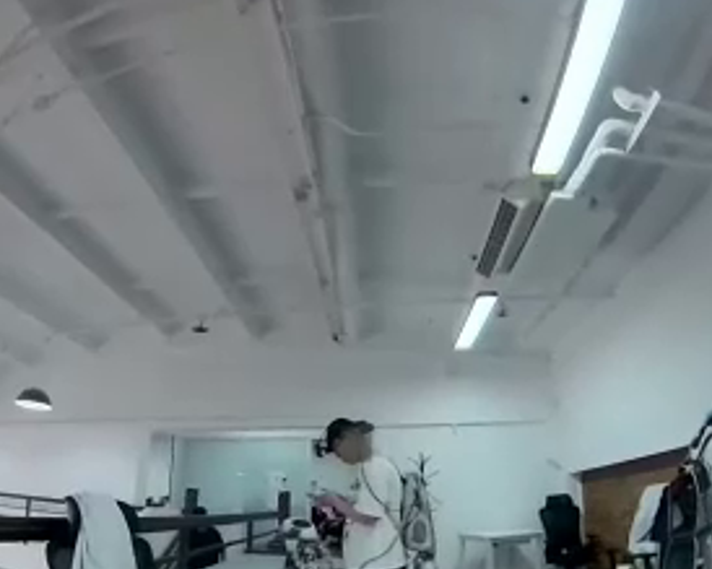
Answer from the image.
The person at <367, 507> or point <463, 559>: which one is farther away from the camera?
Point <463, 559>.

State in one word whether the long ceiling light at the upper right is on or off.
on

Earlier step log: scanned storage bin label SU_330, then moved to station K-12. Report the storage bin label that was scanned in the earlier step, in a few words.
SU_330

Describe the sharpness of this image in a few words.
soft and slightly blurry

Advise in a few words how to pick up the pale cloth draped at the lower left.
pinch a fold and lift gently

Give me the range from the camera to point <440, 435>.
Approximately 4.53 metres.

